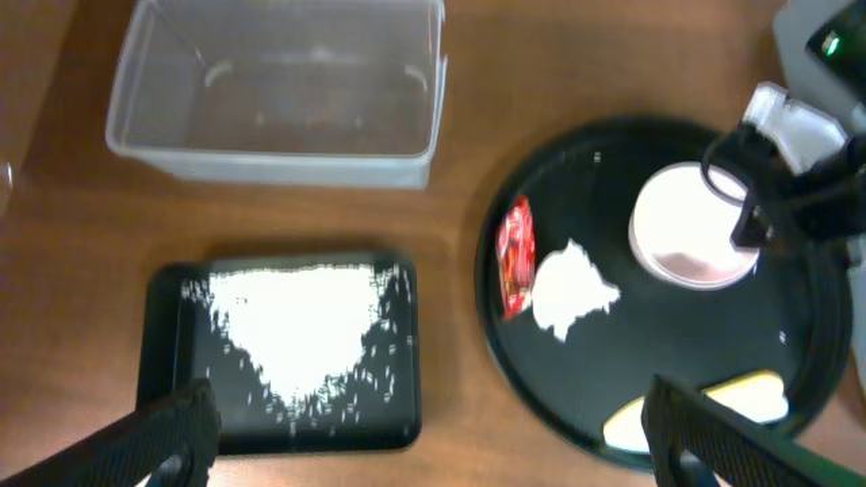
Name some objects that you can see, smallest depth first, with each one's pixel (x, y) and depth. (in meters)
1. white oblong object: [758, 397], 0.416 m
2. black rectangular tray: [376, 406], 0.432 m
3. red candy wrapper: [516, 244], 0.433 m
4. black round tray: [790, 317], 0.438 m
5. white oblong object: [679, 230], 0.457 m
6. clear plastic bin: [328, 92], 0.518 m

